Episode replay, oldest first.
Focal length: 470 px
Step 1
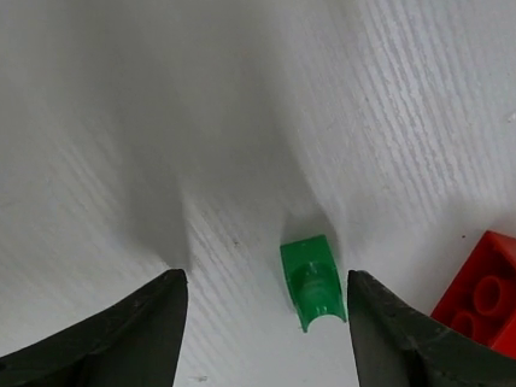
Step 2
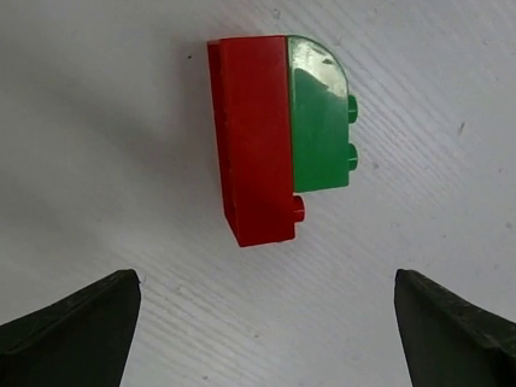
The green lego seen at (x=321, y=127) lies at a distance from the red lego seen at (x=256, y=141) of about 0.021 metres.
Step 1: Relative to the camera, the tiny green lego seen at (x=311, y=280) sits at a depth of 0.146 metres.
